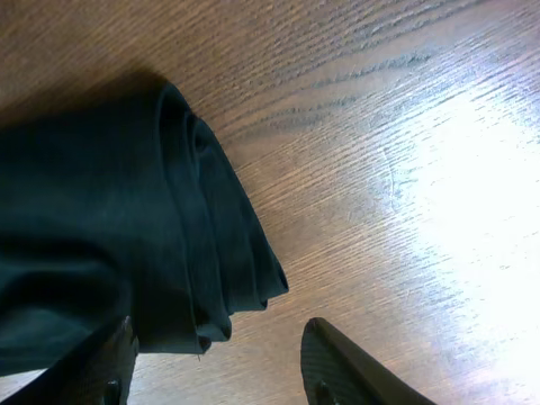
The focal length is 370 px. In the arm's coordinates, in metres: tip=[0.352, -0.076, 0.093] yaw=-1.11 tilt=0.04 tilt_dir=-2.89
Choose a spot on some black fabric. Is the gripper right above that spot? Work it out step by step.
Black fabric: pixel (61, 225)
Spot straight below the gripper: (219, 189)
Gap right in the picture ≈ -0.078 m
Gap up in the picture ≈ -0.017 m
Picture right, in the arm's axes = (cos(yaw), sin(yaw)) = (cos(-1.11), sin(-1.11)) = (0.445, -0.896)
Picture up, in the arm's axes = (-sin(yaw), cos(yaw)) = (0.896, 0.445)
Move = gap right × picture right + gap up × picture up = -0.078 × (0.445, -0.896) + (-0.017) × (0.896, 0.445) = (-0.050, 0.062) m
New position = tip + move = (0.352, -0.076) + (-0.050, 0.062) = (0.302, -0.014) m
Length of the move = √((-0.050)² + 0.062²) = 0.080 m
Lined up (within 0.02 m)? 0.080 ≥ 0.02, so no
